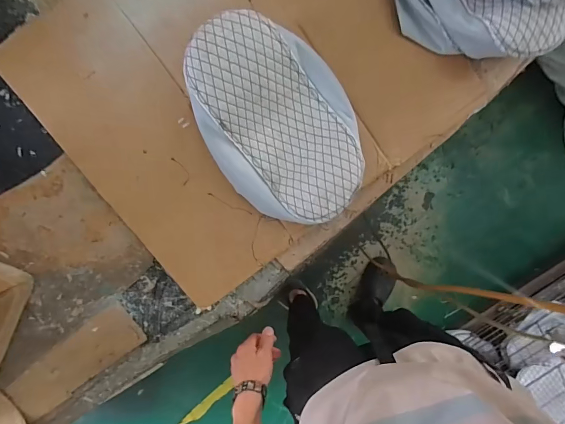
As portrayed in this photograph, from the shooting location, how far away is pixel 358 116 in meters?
0.629

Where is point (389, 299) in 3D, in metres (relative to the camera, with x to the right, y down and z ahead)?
(0.410, 0.340, 1.343)

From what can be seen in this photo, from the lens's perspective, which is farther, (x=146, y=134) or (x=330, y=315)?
(x=330, y=315)

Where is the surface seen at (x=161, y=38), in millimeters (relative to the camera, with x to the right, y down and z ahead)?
(-185, -264, 608)

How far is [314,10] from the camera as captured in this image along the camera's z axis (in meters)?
0.615

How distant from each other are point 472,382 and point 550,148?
1.418m

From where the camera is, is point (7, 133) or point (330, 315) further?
point (330, 315)

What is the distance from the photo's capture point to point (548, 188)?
55.74 inches

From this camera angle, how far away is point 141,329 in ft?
2.043

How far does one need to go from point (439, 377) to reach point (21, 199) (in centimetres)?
65.2

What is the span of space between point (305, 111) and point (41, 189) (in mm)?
434

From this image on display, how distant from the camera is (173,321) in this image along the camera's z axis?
25.06 inches

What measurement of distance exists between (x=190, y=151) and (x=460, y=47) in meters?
0.456

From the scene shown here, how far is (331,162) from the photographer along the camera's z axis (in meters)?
0.545

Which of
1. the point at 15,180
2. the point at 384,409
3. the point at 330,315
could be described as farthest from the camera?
the point at 330,315

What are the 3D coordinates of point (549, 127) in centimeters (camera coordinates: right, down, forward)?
(104.4, -32.4, 140.8)

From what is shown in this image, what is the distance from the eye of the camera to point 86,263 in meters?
0.611

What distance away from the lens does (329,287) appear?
4.495 feet

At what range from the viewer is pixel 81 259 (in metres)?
0.609

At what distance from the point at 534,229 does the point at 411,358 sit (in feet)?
4.085

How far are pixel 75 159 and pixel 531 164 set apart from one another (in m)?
1.548

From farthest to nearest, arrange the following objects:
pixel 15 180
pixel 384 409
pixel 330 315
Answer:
pixel 330 315 > pixel 15 180 > pixel 384 409

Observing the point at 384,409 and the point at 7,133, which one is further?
the point at 7,133
